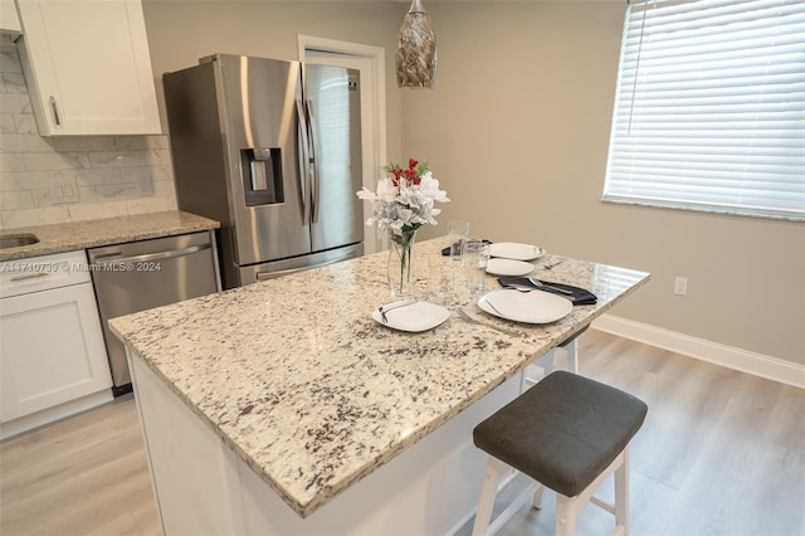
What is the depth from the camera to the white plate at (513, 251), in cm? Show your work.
Edges: (489, 248), (544, 254)
Actual size across the view ≈ 24.9 cm
Apparent size = √((544 − 489)² + (254 − 248)²) = 55 px
Focal length ≈ 440 px
Depth = focal length × actual size ÷ apparent size = 440 × 24.9 ÷ 55 = 199.2 cm
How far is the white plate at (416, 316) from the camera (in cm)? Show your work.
Edges: (372, 316), (450, 316)
Actual size across the view ≈ 23.1 cm
Apparent size = 450 − 372 = 78 px
Depth = focal length × actual size ÷ apparent size = 440 × 23.1 ÷ 78 = 130.3 cm
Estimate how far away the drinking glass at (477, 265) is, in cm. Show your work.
Edges: (477, 239), (472, 298)
Actual size across the view ≈ 20.6 cm
Apparent size = √((477 − 472)² + (298 − 239)²) = 59 px
Depth = focal length × actual size ÷ apparent size = 440 × 20.6 ÷ 59 = 153.6 cm
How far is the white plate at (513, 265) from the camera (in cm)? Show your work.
Edges: (487, 265), (534, 270)
Actual size across the view ≈ 19.2 cm
Apparent size = √((534 − 487)² + (270 − 265)²) = 47 px
Depth = focal length × actual size ÷ apparent size = 440 × 19.2 ÷ 47 = 179.7 cm
